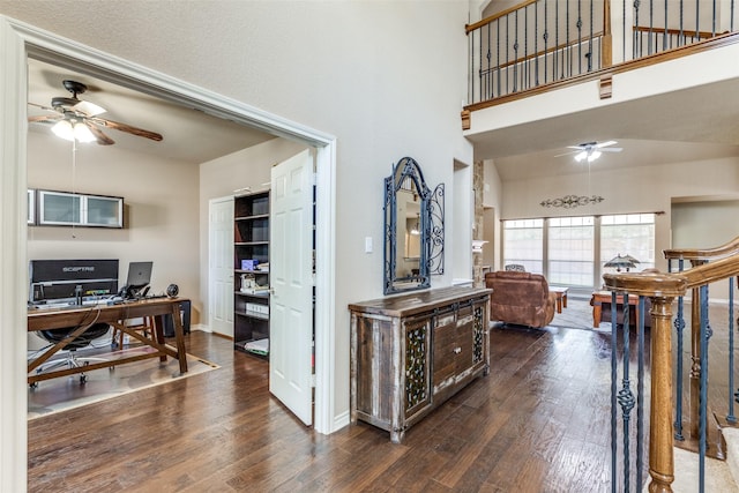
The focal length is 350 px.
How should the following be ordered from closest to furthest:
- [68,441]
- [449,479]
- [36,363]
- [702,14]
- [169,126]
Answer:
[449,479], [68,441], [36,363], [169,126], [702,14]

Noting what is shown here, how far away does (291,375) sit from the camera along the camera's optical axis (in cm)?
274

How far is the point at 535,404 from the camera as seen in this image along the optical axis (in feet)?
9.55

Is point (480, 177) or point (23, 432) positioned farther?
point (480, 177)

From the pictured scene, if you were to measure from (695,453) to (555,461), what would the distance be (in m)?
0.72

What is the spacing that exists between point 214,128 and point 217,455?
342 centimetres

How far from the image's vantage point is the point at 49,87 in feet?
9.98

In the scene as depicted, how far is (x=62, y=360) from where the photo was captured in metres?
3.91

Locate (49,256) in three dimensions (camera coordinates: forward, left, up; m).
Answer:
(4.45, 4.07, -0.13)

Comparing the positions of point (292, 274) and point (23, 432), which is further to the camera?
point (292, 274)

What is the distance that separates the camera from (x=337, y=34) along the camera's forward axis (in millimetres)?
2572

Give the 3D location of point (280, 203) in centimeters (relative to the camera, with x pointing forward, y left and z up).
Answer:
(302, 77, 37)

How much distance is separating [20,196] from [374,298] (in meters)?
2.15

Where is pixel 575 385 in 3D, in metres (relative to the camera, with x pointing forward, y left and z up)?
(3.32, -1.96, -1.32)

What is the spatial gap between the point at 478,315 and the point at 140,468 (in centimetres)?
286

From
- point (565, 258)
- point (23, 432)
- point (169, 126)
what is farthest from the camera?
point (565, 258)

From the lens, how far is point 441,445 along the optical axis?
231 cm

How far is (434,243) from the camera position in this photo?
368 cm

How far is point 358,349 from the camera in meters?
2.58

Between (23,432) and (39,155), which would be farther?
(39,155)

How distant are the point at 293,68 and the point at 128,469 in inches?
104

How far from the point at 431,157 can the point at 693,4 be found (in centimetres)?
542

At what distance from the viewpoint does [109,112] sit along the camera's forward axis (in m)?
3.63
